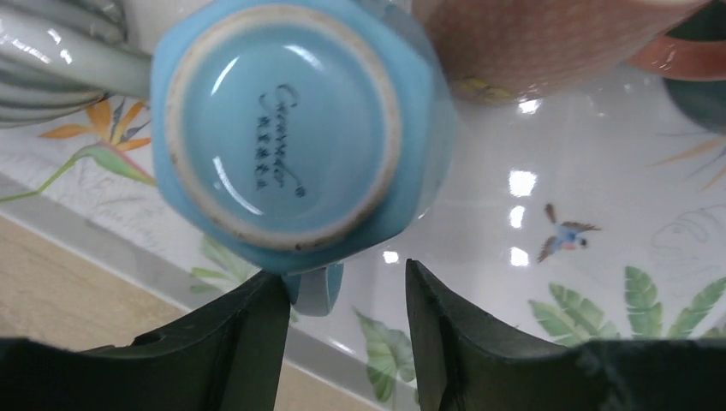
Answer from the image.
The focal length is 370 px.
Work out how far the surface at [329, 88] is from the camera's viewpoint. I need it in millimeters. 74 mm
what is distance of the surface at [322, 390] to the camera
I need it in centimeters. 22.4 cm
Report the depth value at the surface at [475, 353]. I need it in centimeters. 6.2 cm
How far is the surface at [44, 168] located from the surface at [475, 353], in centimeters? 24.1 cm
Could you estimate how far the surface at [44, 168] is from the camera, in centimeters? 19.7 cm
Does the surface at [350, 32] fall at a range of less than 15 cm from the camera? yes
